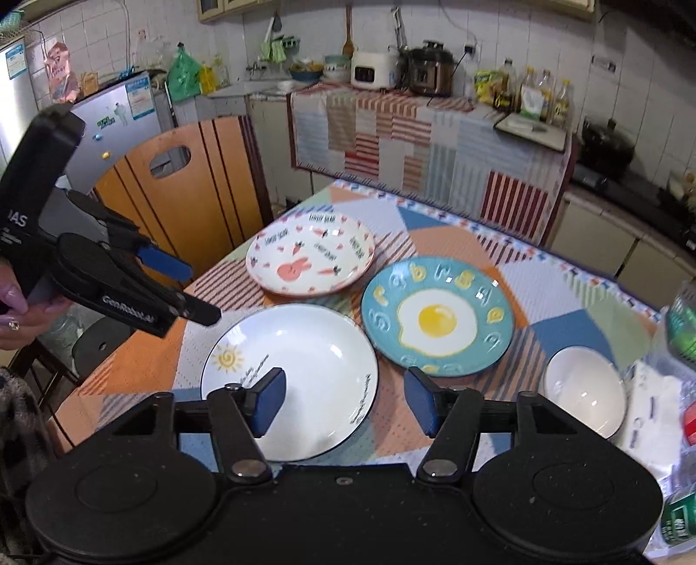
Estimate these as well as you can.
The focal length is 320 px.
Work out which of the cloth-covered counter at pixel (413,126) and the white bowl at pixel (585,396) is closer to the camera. the white bowl
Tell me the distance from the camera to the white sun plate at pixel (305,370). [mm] 354 millimetres
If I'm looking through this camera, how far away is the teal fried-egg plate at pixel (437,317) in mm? 411 millimetres
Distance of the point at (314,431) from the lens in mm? 300 millimetres
